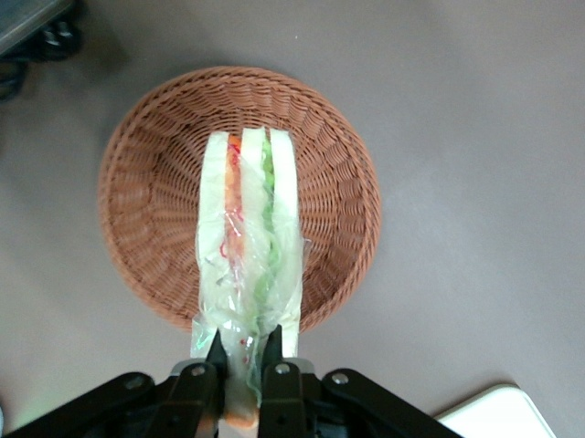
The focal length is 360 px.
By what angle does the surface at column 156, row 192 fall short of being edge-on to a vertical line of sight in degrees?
85 degrees
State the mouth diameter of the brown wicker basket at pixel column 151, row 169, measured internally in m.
0.269m
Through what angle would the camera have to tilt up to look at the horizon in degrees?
76 degrees
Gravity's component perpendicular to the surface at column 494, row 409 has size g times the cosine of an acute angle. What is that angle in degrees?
1 degree
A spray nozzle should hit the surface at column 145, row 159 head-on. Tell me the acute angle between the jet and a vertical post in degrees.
58 degrees
